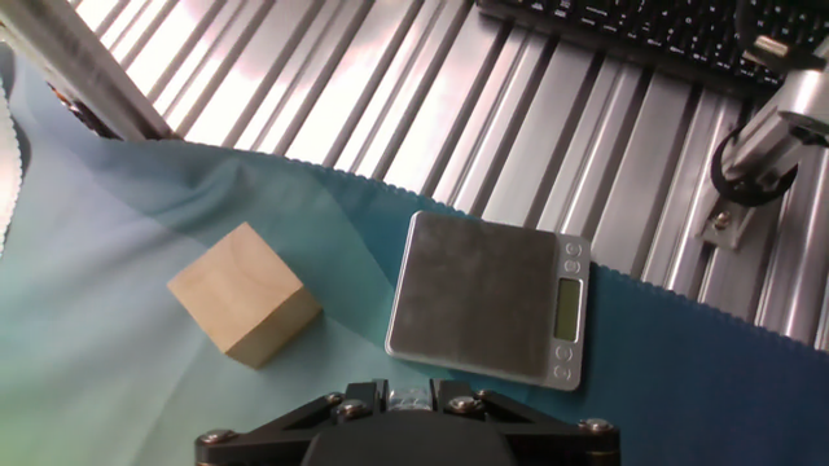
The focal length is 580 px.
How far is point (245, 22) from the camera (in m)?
0.503
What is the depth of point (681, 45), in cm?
44.9
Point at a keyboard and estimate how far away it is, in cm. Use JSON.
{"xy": [622, 31], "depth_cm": 45.7}
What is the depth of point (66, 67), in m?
0.323
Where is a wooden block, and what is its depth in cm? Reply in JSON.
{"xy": [244, 311], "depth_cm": 34.5}
